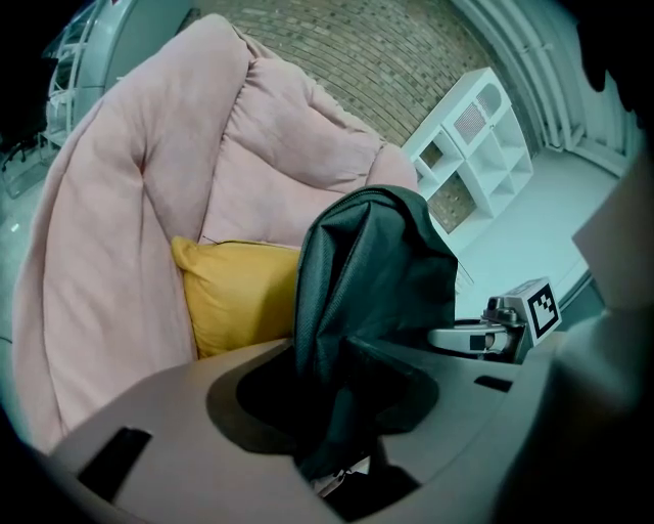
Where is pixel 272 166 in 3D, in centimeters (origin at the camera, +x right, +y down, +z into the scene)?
(-9.9, -17.9, 25.3)

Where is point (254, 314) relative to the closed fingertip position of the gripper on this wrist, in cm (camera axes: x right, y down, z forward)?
(-8.4, 0.4, 4.3)

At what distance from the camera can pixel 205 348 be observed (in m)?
0.15

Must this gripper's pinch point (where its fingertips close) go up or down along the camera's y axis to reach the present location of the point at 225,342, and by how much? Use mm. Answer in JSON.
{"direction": "down", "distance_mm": 43}

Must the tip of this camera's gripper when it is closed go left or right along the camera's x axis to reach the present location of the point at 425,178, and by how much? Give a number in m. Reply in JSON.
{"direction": "right", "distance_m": 0.730}

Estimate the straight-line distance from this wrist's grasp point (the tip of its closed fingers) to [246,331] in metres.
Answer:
0.11

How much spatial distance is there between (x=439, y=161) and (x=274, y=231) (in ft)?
4.29

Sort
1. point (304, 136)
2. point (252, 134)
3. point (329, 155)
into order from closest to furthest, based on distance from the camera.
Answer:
point (252, 134), point (304, 136), point (329, 155)

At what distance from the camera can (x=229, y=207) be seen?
0.713 ft

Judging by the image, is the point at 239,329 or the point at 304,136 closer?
the point at 239,329

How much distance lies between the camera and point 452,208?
46.91 inches

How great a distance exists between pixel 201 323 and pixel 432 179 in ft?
4.19

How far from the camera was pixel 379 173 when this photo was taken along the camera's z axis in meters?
0.38

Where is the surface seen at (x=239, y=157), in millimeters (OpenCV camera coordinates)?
(-140, -172, 204)

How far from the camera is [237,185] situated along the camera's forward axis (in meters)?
0.22

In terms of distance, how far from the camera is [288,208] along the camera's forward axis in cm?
29.5

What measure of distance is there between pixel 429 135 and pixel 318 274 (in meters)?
1.10

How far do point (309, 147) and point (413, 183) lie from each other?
32.0 cm

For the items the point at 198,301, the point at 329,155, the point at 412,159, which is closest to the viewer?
the point at 198,301

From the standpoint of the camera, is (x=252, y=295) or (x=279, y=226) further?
(x=279, y=226)

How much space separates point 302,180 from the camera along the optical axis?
30.2 centimetres

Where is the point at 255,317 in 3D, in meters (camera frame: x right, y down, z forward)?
(-0.075, 0.061, 0.154)

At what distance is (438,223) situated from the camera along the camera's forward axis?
51.17 inches

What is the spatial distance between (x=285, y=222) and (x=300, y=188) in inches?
3.22

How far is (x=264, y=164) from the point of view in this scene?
0.24 metres

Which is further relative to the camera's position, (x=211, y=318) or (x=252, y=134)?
(x=252, y=134)

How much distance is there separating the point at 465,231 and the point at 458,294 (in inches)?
24.16
